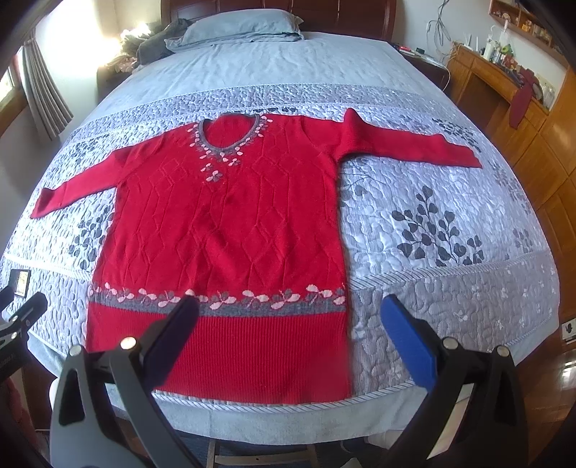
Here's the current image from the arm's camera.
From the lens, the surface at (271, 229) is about 0.321 m away.
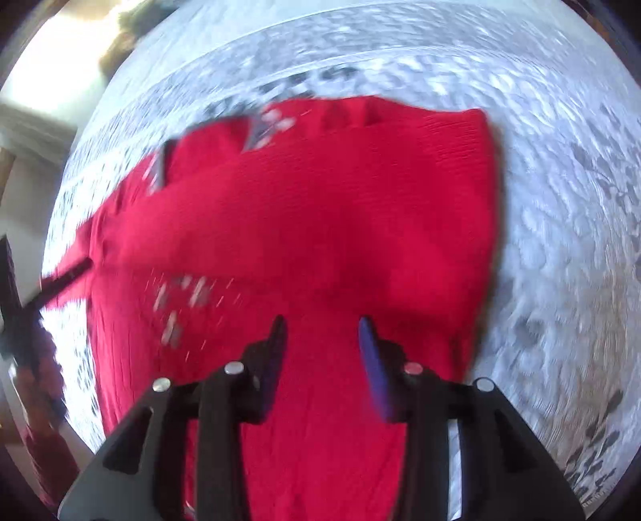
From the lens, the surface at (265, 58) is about 0.237 m away.
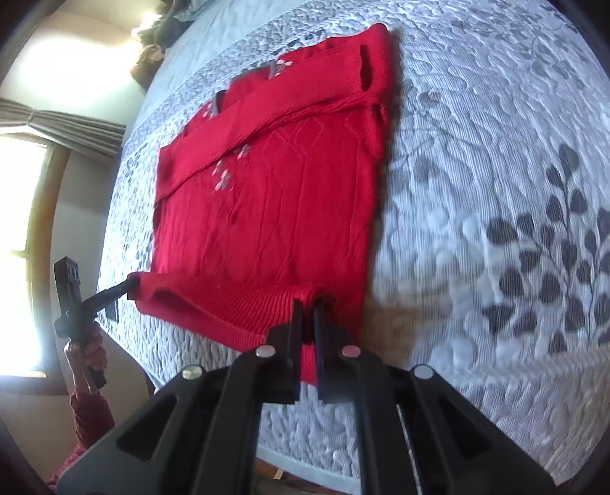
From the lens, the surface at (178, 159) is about 0.396 m away.
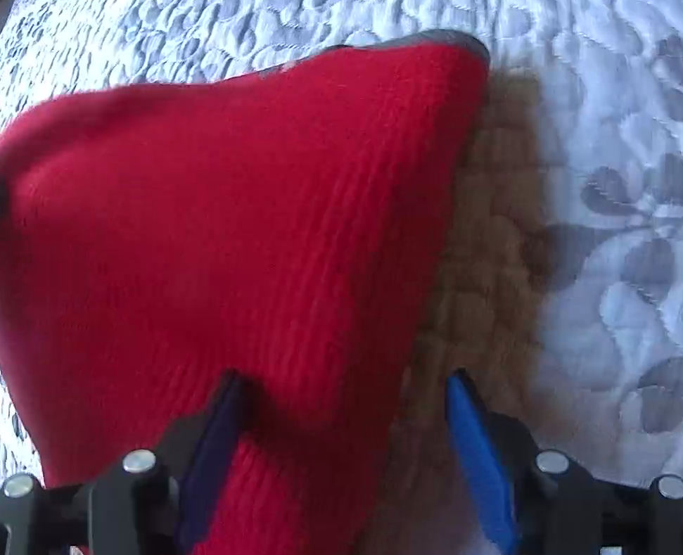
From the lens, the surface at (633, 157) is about 0.127 m away.
